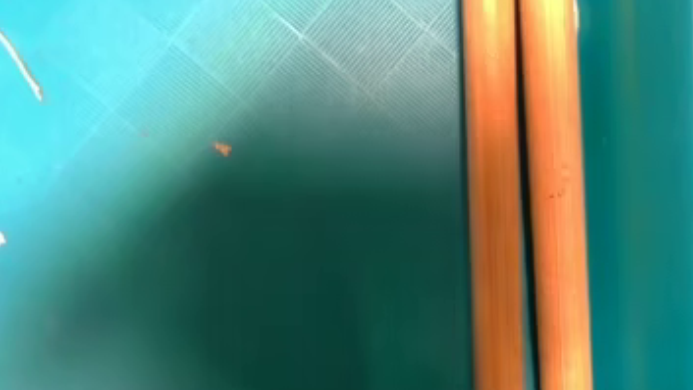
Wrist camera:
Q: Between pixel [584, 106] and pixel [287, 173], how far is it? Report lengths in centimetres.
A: It's about 4.4 cm.
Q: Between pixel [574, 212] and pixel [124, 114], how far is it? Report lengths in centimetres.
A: It's about 6.5 cm.
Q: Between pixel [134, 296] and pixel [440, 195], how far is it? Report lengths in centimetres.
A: It's about 4.7 cm.
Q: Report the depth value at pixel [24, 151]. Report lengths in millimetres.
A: Roughly 96 mm from the viewpoint.
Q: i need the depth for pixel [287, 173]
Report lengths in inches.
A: Its depth is about 3.8 in.
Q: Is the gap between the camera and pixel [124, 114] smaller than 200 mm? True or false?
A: true
